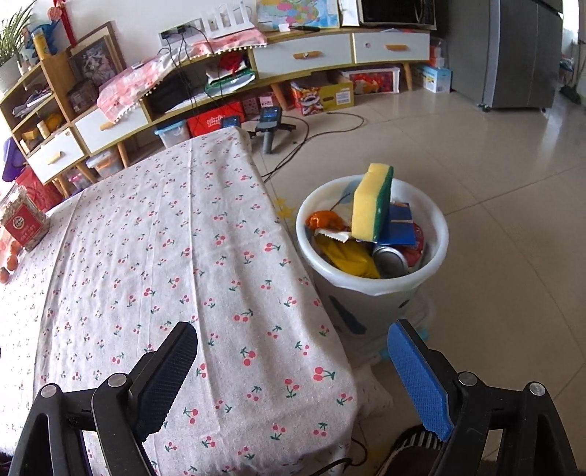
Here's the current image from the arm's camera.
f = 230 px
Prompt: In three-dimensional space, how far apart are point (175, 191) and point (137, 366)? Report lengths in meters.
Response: 0.369 m.

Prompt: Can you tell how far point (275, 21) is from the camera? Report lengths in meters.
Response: 0.979 m.

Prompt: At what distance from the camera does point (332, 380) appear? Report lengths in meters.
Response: 0.194 m.

